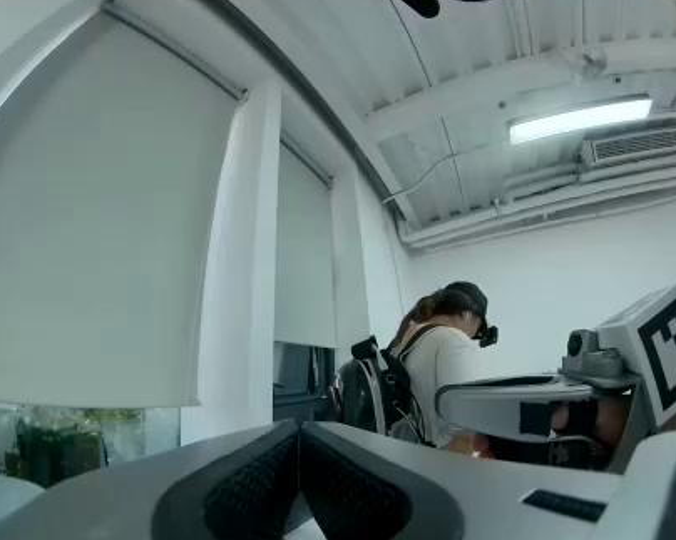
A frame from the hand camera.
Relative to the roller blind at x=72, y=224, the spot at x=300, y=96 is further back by 0.88m.
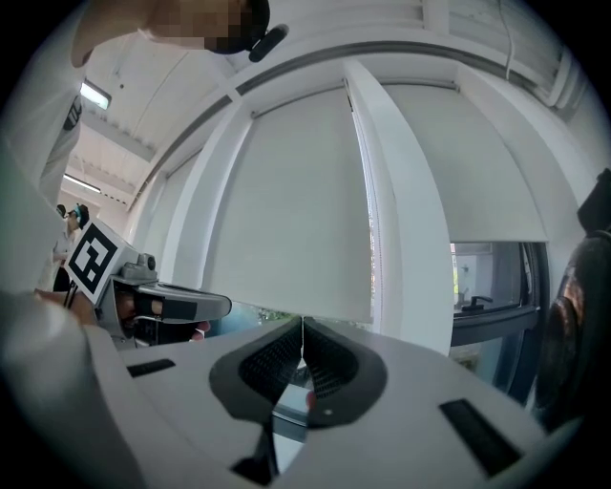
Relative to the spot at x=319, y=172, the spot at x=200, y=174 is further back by 0.08m.
